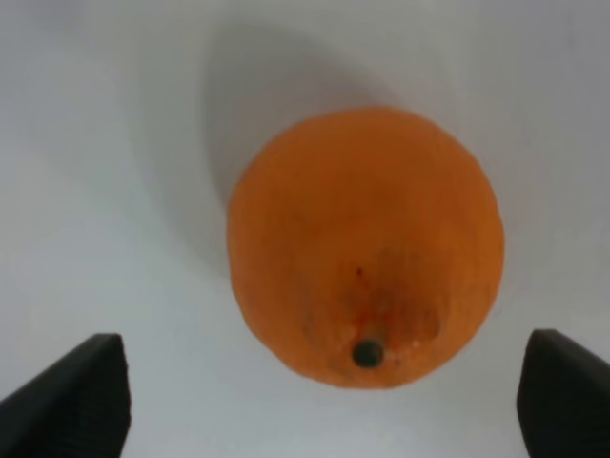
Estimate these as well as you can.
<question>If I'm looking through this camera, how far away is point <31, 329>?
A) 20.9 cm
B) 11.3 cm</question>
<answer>A) 20.9 cm</answer>
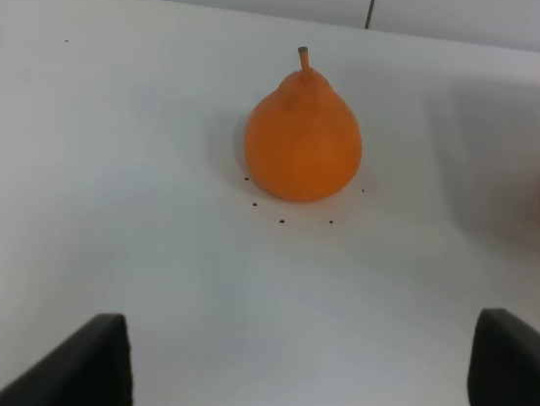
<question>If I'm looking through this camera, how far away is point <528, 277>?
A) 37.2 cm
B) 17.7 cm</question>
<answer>A) 37.2 cm</answer>
